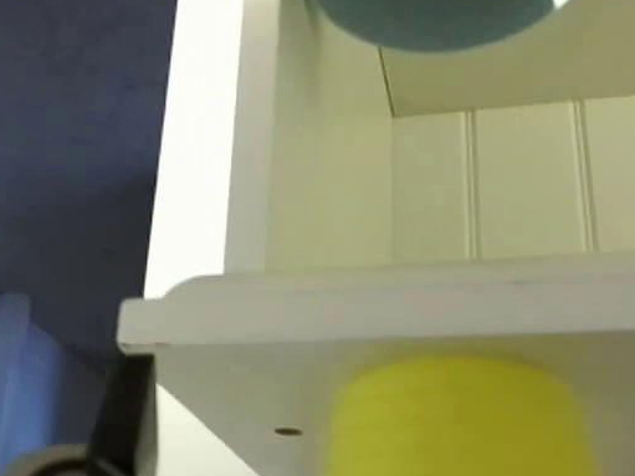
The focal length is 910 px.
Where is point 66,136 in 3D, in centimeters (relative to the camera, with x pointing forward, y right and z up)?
(271.2, -76.0, 30.8)

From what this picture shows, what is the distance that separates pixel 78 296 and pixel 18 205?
0.701 meters

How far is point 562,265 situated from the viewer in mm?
181

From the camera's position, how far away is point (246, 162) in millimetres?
239

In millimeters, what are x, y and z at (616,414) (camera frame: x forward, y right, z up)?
(215, 68, -41)

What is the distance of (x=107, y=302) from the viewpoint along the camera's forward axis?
12.168 ft

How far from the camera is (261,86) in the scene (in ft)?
0.816

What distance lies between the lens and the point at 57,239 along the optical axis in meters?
3.269

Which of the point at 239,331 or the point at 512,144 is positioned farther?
the point at 512,144

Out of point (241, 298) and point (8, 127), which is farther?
point (8, 127)

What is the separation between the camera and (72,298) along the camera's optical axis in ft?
12.136

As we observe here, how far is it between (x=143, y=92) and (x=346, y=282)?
243.8cm

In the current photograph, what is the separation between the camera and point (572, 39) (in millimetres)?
502

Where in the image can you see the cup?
(464, 474)

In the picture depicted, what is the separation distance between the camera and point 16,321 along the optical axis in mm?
3648

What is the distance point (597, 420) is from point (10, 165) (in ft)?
9.375

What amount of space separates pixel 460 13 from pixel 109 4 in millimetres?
2076

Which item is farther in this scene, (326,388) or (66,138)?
(66,138)
